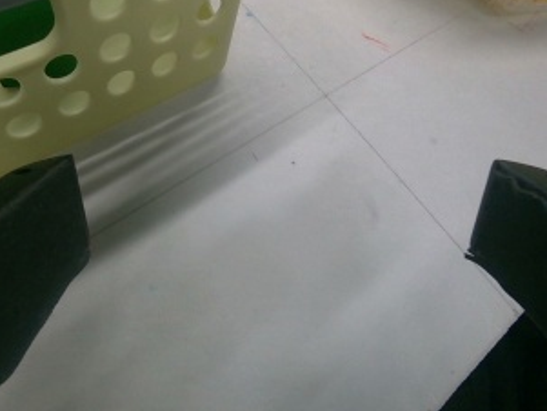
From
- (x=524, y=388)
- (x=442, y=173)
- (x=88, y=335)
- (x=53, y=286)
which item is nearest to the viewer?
(x=53, y=286)

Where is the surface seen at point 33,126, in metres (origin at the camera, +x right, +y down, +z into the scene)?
(-0.069, -0.023, 0.109)

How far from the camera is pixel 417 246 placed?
14.4 cm

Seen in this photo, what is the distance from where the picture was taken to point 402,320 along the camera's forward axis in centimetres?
13.3

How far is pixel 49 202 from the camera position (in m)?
0.071

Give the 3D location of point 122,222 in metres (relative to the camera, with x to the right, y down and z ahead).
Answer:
(-0.048, 0.006, 0.124)

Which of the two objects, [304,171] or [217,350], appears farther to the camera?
[304,171]

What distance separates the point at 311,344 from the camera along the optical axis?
0.404ft

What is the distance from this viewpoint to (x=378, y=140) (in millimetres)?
159

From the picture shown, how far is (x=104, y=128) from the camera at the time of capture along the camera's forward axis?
5.21 inches

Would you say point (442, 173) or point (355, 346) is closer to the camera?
point (355, 346)

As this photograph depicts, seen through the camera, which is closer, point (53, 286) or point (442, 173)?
point (53, 286)

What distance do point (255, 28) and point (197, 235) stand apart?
0.095 metres

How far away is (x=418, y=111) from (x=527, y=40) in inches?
3.34

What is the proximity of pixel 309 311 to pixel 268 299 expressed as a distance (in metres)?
0.014

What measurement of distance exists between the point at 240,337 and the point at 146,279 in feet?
0.111

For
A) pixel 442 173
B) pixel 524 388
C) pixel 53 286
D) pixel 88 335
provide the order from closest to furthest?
pixel 53 286 < pixel 88 335 < pixel 524 388 < pixel 442 173

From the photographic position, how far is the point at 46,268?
2.77 inches

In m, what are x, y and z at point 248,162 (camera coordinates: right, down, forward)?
(-0.009, -0.015, 0.142)

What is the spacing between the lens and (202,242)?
127 millimetres

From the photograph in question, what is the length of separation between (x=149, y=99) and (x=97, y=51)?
35 millimetres

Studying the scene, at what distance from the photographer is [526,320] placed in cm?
14.2
